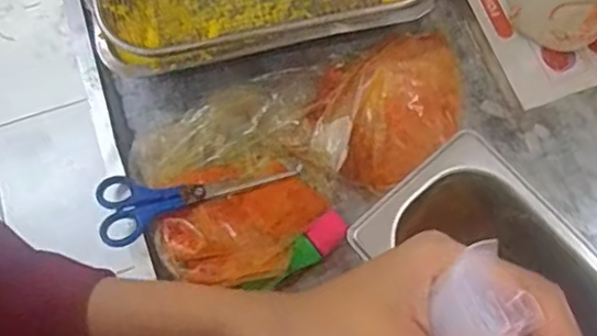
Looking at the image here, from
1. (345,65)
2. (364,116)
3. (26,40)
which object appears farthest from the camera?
(26,40)

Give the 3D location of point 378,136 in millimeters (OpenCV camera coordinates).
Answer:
(65, -25, 516)

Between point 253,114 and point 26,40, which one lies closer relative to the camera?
point 253,114

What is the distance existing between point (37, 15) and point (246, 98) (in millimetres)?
1109

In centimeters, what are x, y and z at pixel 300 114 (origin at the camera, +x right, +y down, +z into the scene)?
(0.3, -4.5, 54.7)

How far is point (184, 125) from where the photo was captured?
56.7 centimetres

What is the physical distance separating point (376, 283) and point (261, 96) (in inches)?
12.86

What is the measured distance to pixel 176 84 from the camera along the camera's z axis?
0.60 meters

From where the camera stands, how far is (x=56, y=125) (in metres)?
1.48

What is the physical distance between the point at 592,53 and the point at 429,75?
0.17 meters

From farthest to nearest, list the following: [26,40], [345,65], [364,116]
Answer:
[26,40], [345,65], [364,116]

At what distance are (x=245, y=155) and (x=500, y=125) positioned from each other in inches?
8.78

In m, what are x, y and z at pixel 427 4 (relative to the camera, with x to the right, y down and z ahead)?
(0.110, -0.138, 0.544)

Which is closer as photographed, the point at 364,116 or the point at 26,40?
the point at 364,116

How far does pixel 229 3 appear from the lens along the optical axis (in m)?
0.61

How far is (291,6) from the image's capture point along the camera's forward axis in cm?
59.8

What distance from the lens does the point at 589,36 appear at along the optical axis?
560 millimetres

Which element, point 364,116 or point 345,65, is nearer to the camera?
point 364,116

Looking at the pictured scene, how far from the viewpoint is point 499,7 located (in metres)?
0.60

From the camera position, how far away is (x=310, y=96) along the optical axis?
1.803 ft

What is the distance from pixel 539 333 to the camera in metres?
0.22

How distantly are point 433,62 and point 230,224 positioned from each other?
21.8cm

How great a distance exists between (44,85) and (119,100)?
3.240 feet
